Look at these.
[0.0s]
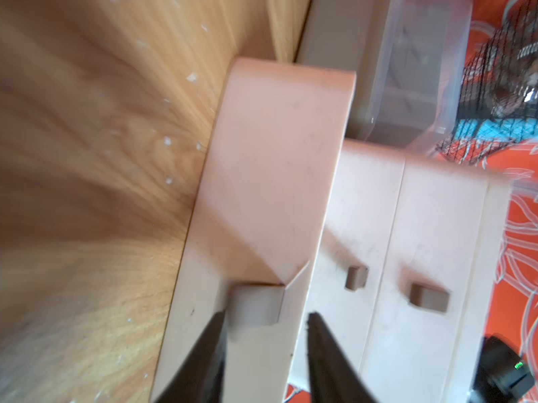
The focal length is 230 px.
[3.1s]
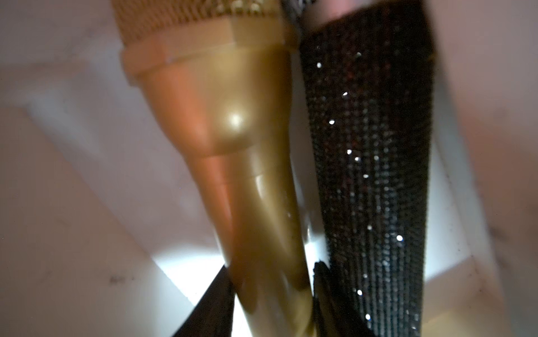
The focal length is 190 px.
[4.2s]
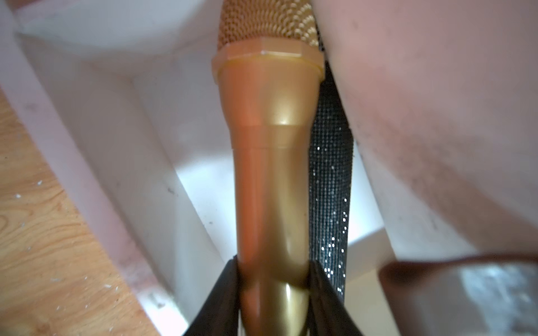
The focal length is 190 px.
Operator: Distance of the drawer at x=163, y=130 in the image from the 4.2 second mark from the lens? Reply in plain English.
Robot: It's 0.147 m away.
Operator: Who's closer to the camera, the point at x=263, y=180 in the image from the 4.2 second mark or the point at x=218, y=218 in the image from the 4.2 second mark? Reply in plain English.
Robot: Should be the point at x=263, y=180 in the image from the 4.2 second mark.
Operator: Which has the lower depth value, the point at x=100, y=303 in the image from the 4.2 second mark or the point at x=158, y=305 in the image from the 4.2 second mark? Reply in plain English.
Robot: The point at x=158, y=305 in the image from the 4.2 second mark, I think.
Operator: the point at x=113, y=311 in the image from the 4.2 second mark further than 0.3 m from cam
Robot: no
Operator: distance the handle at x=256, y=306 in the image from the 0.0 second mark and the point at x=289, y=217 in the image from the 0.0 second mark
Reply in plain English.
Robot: 0.046 m or so.
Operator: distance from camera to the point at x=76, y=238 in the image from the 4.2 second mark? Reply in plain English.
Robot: It's 0.154 m away.
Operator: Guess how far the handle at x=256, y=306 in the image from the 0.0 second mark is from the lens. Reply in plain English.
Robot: About 0.118 m from the camera.
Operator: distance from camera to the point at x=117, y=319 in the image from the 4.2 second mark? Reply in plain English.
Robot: The camera is 0.171 m from the point at x=117, y=319 in the image from the 4.2 second mark.
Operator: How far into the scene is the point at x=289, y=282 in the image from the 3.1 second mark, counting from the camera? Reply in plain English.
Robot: Depth: 0.069 m.
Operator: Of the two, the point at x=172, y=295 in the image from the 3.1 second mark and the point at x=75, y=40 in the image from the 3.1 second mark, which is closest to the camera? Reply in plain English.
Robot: The point at x=75, y=40 in the image from the 3.1 second mark is nearer the lens.
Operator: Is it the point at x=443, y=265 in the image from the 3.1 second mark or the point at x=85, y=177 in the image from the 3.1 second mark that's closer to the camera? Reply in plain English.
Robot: Looks like the point at x=85, y=177 in the image from the 3.1 second mark.
